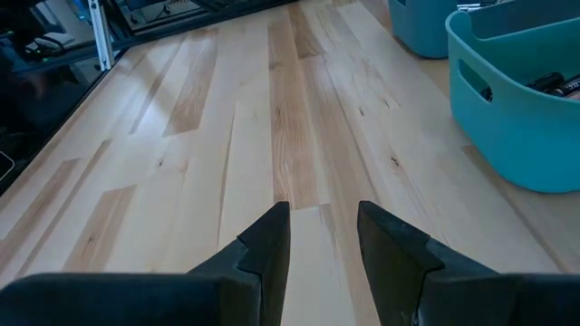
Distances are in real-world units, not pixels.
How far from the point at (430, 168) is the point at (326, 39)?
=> about 300 millimetres
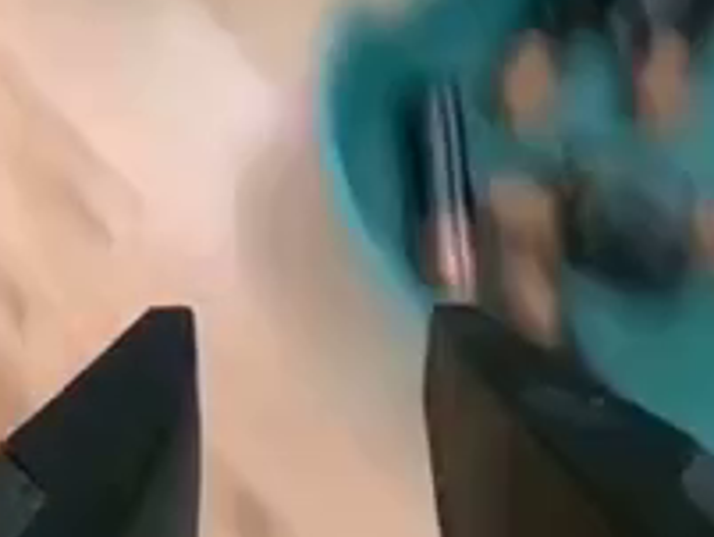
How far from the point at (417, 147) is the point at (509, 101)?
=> about 24 millimetres
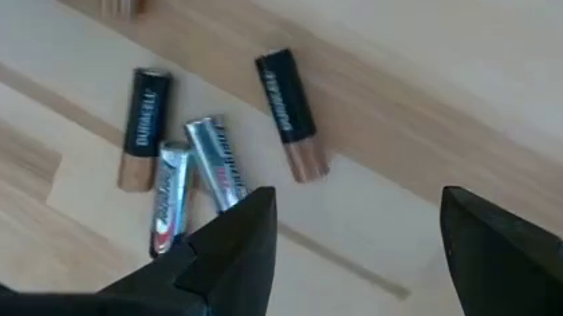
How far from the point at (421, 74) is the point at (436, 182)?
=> about 42 millimetres
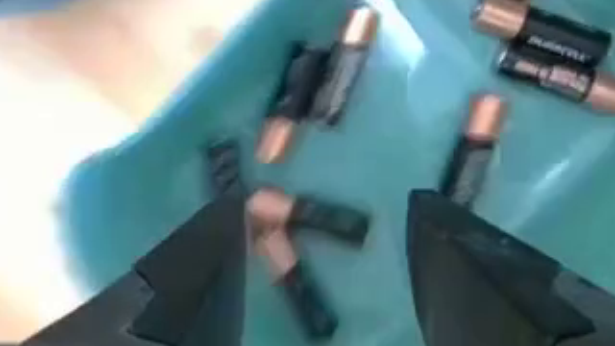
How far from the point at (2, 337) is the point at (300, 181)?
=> about 156 millimetres
